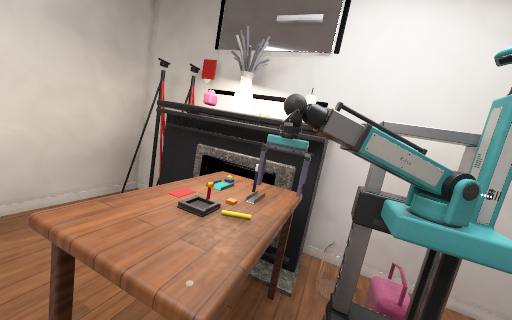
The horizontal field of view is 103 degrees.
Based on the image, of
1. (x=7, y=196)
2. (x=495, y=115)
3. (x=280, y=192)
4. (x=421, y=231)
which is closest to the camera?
(x=421, y=231)

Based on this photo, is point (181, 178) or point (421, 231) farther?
point (181, 178)

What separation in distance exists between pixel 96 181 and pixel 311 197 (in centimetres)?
253.2

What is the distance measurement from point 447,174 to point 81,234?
44.86 inches

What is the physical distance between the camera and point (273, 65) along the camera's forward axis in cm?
211.0

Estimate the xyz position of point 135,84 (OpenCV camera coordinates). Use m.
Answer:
(-1.567, -0.982, 2.650)

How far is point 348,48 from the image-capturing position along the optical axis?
1839 millimetres

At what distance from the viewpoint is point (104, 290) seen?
1269mm

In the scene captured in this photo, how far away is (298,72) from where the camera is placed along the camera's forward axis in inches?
79.49

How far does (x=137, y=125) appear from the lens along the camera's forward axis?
280.4 cm

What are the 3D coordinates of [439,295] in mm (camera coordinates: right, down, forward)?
(820, 606, 911)

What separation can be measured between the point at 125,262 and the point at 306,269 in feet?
5.66

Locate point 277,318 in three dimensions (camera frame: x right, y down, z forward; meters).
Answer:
(0.137, 1.010, 1.298)

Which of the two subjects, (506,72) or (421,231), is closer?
(421,231)

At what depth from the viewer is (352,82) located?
1.84 metres

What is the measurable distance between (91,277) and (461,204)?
198.2cm

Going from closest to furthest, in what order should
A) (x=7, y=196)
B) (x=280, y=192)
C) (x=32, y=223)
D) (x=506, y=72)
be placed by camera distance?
(x=32, y=223), (x=280, y=192), (x=506, y=72), (x=7, y=196)

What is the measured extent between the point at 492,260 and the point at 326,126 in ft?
2.17

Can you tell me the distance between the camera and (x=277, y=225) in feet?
2.75

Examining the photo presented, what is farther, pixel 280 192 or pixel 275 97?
pixel 275 97

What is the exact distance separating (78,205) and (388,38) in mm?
2329

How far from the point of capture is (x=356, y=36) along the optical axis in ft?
5.93

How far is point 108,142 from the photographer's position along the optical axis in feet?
8.22
